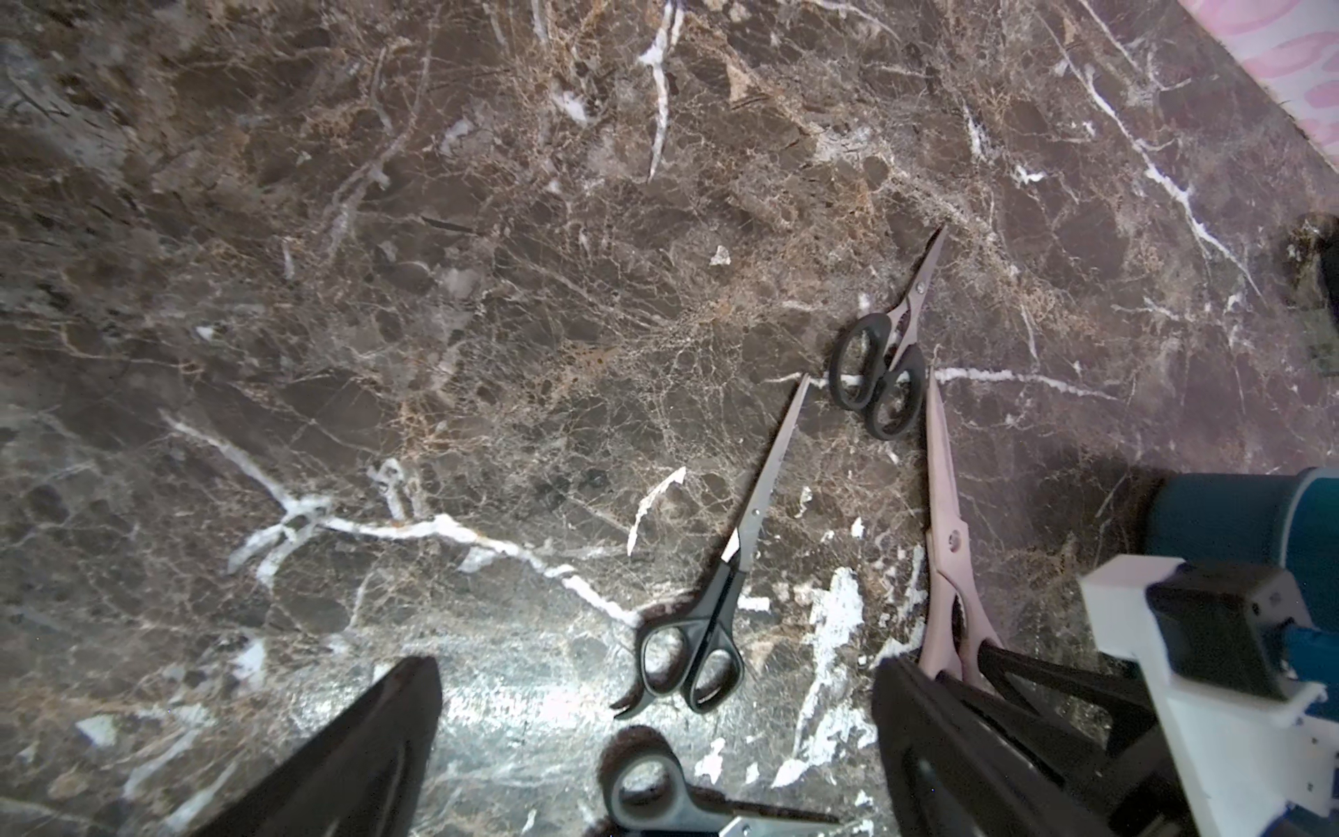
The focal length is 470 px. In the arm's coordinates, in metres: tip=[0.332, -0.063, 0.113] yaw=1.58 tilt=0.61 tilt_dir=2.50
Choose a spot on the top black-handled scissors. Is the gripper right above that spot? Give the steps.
Top black-handled scissors: at (876, 326)
Going straight down, the gripper lands at: (557, 554)
Gap right in the picture ≈ 0.162 m
Gap up in the picture ≈ 0.094 m
Picture right, in the arm's axes = (cos(yaw), sin(yaw)) = (cos(1.58), sin(1.58)) = (-0.009, 1.000)
Picture up, in the arm's axes = (-sin(yaw), cos(yaw)) = (-1.000, -0.009)
Move = gap right · picture right + gap up · picture up = 0.162 · (-0.009, 1.000) + 0.094 · (-1.000, -0.009) = (-0.095, 0.161) m
New position = tip + move = (0.332, -0.063) + (-0.095, 0.161) = (0.237, 0.098) m
Length of the move = √((-0.095)² + 0.161²) = 0.187 m
Lined up (within 0.02 m)? 0.187 ≥ 0.02, so no
